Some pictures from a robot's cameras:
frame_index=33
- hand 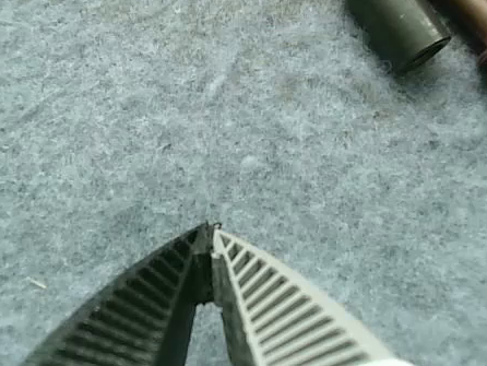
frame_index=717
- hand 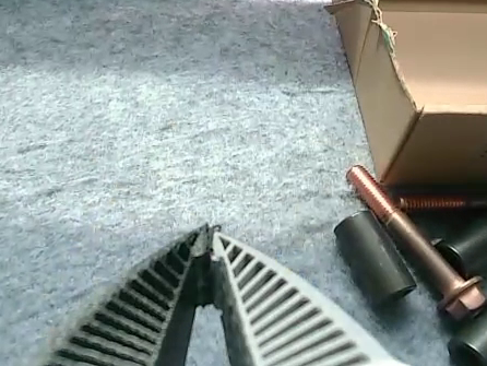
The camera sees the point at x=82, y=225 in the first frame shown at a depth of 5.7 inches.
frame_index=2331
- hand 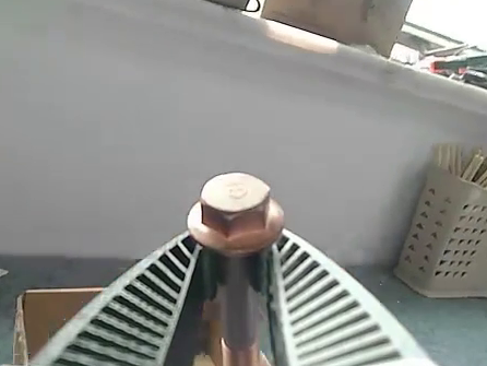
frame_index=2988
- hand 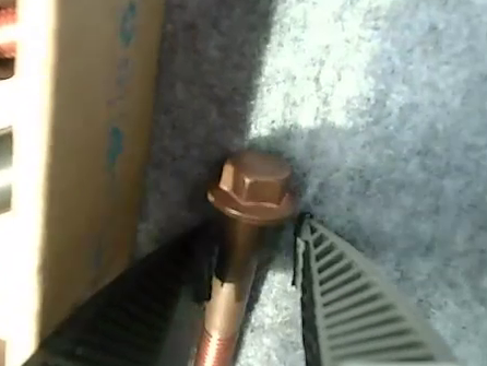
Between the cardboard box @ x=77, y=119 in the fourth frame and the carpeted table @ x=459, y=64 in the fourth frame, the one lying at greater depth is the carpeted table.
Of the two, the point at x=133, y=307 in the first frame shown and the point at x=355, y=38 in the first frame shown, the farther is the point at x=355, y=38 in the first frame shown.
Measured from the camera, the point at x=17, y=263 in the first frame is 5.7 inches away.
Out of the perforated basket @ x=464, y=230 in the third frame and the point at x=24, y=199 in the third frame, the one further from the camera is the perforated basket @ x=464, y=230 in the third frame.
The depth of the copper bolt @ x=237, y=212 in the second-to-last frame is 4.4 inches.
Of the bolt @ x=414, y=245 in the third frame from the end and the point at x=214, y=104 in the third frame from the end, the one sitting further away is the point at x=214, y=104 in the third frame from the end.
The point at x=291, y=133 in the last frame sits 4.1 inches from the camera.
